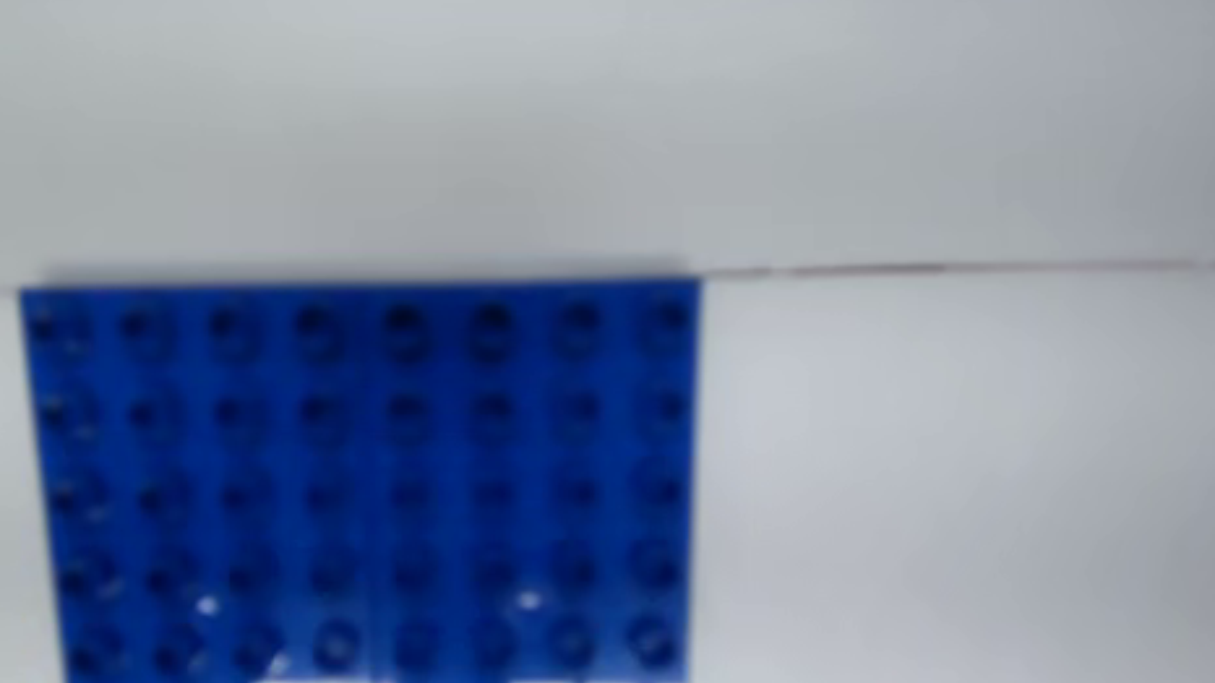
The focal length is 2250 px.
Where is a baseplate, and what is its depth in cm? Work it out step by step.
Location: (368, 530)
Opposite edges: (57, 591), (685, 581)
Size in the image = √((685 − 57)² + (591 − 581)²) = 628 px
True size ≈ 10.5 cm
Depth = focal length × true size ÷ size in the image = 2250 × 10.5 ÷ 628 = 37.6 cm
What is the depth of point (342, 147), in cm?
36.5
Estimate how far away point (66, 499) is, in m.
0.375
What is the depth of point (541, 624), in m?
0.380
